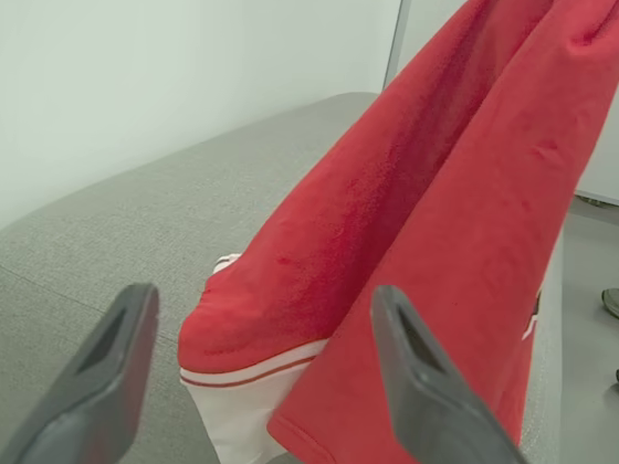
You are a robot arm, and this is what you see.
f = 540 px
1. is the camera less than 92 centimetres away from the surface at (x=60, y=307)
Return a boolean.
True
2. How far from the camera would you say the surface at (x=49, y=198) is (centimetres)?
62.5 centimetres
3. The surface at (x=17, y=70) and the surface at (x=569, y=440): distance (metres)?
0.898 metres
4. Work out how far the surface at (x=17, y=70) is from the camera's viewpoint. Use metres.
0.536 metres
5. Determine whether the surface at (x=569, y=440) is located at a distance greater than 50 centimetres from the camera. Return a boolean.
True
